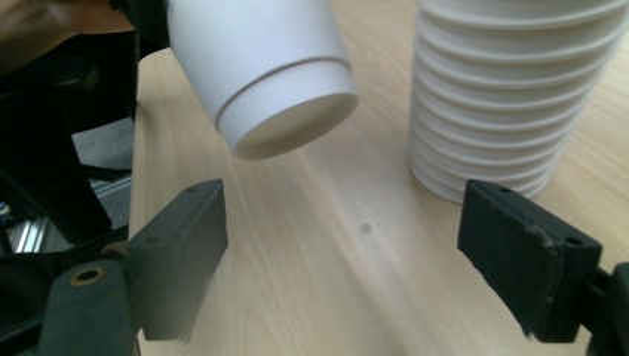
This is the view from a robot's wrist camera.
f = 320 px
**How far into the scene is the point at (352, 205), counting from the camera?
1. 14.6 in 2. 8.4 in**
2

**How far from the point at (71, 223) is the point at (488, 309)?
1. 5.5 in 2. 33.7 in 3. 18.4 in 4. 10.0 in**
3

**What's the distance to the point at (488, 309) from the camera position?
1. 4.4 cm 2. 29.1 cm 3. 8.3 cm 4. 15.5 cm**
4

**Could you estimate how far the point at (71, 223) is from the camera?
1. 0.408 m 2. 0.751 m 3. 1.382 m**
1

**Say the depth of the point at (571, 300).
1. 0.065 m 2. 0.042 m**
1

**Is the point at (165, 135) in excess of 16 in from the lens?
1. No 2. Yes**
1

